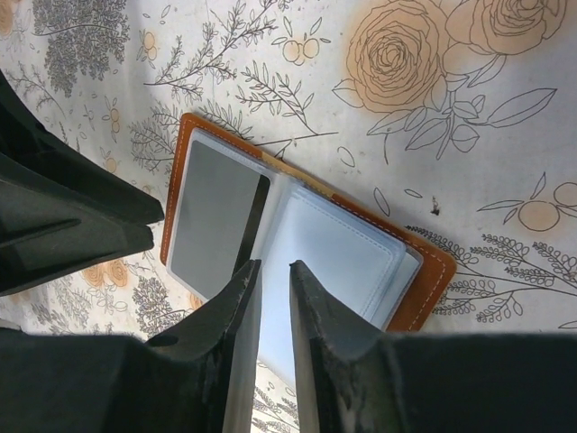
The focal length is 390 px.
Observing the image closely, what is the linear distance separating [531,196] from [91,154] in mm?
284

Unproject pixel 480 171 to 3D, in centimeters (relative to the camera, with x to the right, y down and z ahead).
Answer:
(6.9, -1.6, 14.1)

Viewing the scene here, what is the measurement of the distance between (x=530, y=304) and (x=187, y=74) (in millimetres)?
197

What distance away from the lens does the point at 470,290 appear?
0.493 ft

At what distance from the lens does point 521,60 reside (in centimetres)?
12.8

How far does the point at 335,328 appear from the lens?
0.268 ft

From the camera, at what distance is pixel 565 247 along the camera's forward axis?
13.0cm

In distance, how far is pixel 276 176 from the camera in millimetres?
180

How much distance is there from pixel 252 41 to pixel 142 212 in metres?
0.109

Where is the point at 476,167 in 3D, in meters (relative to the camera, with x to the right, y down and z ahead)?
(0.067, -0.018, 0.141)

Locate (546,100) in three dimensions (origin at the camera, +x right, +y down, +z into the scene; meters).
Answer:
(0.082, -0.037, 0.126)

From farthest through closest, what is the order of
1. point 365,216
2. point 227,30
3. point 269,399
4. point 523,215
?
point 269,399, point 227,30, point 365,216, point 523,215

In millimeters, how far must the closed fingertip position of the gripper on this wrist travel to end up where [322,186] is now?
49

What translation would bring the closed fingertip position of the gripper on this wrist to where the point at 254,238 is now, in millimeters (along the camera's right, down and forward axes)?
(-12, -9, 45)

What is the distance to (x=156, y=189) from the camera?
0.253m

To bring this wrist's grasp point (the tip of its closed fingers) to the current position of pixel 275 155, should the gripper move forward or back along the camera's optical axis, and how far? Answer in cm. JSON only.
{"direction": "forward", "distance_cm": 4.3}

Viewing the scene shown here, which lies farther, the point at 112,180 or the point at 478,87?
the point at 112,180

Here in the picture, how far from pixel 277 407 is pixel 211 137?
6.16 inches

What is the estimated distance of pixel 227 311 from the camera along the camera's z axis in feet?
0.300

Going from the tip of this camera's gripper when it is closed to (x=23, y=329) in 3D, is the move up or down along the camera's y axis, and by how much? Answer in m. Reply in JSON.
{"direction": "down", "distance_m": 0.116}

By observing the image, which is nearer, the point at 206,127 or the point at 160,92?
the point at 206,127

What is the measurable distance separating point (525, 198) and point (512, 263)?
24 mm

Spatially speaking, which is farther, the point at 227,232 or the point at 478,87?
the point at 227,232

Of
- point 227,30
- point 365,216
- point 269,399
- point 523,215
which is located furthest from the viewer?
point 269,399

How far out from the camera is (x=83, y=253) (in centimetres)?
19.2

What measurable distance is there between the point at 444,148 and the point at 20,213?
18.8cm

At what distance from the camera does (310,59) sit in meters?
0.172
